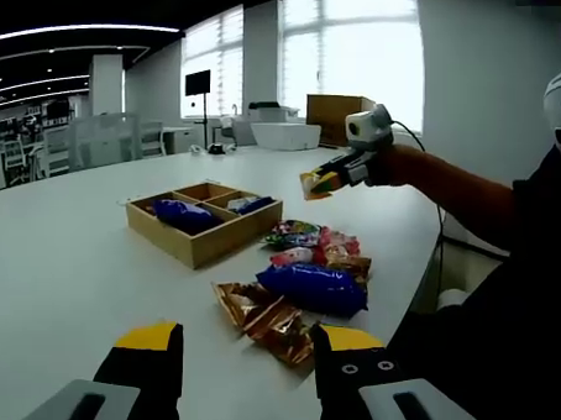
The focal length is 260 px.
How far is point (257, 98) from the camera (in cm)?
315.3
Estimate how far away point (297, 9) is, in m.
2.411
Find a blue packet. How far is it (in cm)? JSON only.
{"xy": [321, 289], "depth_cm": 24.0}
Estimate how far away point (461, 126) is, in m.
1.542
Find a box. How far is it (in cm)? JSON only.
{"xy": [195, 251], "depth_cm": 32.4}
